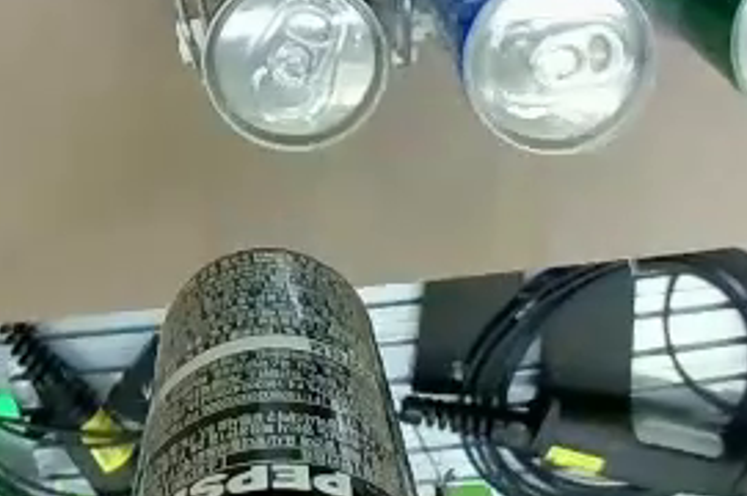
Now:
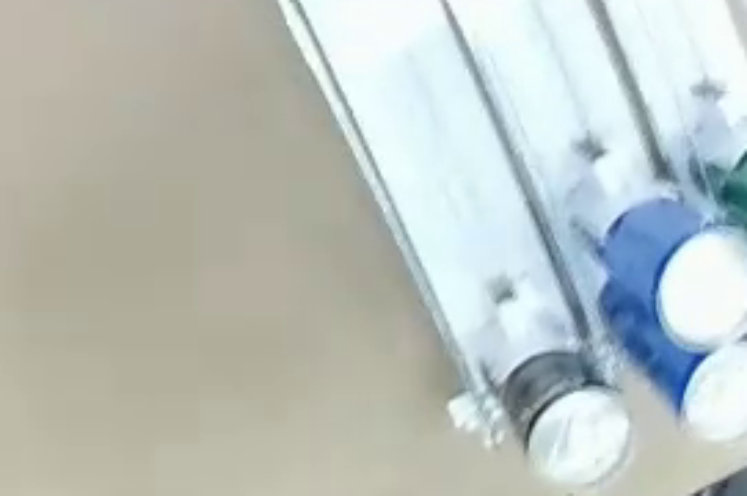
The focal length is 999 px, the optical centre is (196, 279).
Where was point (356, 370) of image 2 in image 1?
out of view
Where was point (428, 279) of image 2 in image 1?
out of view
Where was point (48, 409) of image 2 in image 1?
out of view
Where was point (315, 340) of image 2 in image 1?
out of view
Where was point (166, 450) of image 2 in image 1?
out of view
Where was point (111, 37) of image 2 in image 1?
out of view
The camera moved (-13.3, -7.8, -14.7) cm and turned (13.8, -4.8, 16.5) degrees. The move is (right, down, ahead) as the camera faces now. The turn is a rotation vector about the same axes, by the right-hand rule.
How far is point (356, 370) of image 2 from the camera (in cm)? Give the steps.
Same point in image 1: out of view, so can't triangulate
Estimated depth: about 55.5 cm
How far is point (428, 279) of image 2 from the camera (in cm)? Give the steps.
Same point in image 1: out of view, so can't triangulate
Estimated depth: about 53.2 cm
